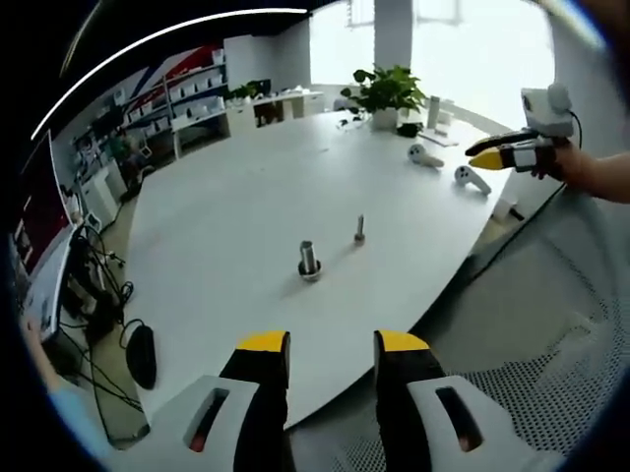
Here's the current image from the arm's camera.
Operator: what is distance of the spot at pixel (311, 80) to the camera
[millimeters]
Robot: Approximately 3498 millimeters
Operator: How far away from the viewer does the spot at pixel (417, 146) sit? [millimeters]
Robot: Approximately 617 millimeters
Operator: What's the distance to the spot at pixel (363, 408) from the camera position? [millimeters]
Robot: Approximately 189 millimeters
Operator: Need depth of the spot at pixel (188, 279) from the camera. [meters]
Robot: Approximately 0.324 meters
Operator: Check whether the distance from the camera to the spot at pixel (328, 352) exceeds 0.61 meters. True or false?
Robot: False
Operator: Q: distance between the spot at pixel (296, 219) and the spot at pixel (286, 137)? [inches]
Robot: Approximately 24.7 inches
